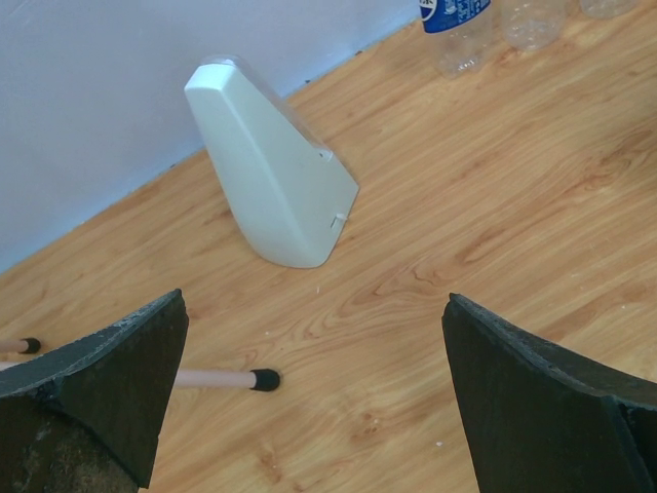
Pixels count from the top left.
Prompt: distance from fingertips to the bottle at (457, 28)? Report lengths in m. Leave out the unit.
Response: 0.426

